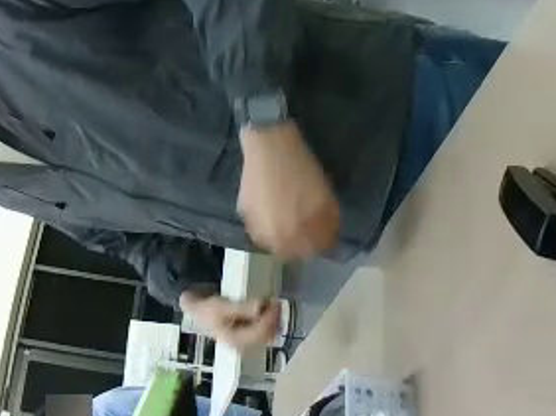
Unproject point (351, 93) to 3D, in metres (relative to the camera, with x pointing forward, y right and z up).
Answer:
(0.812, 0.084, 0.131)

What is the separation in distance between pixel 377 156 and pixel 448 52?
15.6 centimetres

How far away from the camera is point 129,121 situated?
0.813 metres

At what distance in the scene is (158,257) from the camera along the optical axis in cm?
106.5

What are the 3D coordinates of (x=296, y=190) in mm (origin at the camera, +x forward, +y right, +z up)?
(688, 18, 17)

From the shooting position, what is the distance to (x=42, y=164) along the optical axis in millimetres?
891

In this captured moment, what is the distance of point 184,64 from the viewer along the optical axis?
2.628 feet

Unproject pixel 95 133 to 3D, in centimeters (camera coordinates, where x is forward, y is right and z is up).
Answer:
(82.6, -21.6, 8.7)

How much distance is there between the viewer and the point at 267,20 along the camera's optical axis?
66.6 centimetres

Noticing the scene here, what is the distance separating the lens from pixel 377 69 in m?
0.814

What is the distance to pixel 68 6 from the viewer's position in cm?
76.2

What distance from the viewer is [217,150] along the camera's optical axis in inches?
32.68

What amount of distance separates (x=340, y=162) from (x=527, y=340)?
0.339 metres

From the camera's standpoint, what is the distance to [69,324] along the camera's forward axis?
502.3 centimetres

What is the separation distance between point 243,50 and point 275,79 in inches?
1.63
